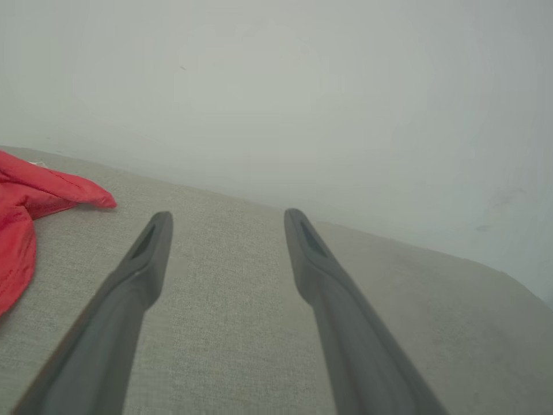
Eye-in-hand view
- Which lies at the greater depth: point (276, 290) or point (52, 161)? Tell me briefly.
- The more distant is point (52, 161).
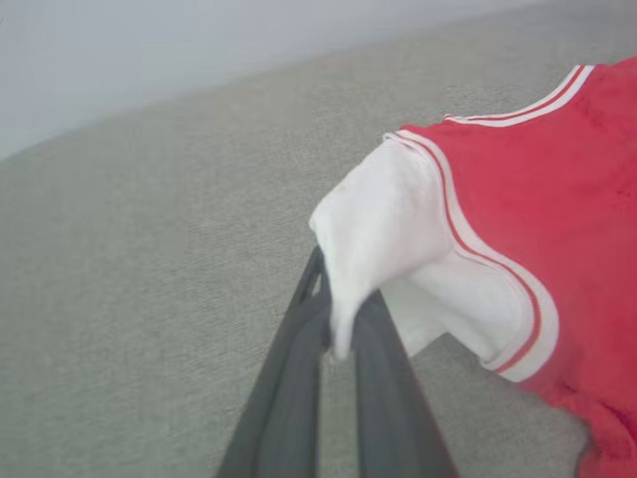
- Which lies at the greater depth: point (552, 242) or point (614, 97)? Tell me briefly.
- The more distant is point (614, 97).
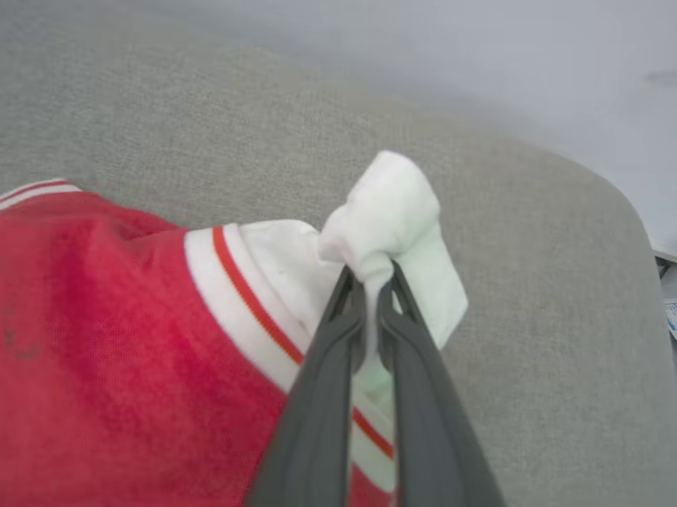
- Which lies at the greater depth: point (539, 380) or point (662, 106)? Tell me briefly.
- The more distant is point (662, 106).
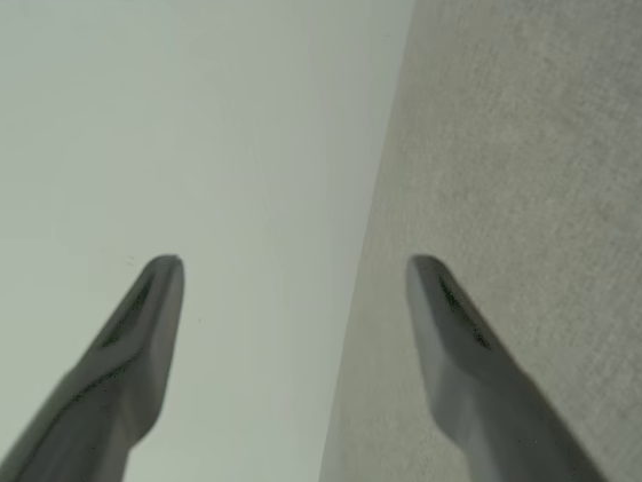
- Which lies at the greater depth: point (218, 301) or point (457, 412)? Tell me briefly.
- The more distant is point (218, 301).
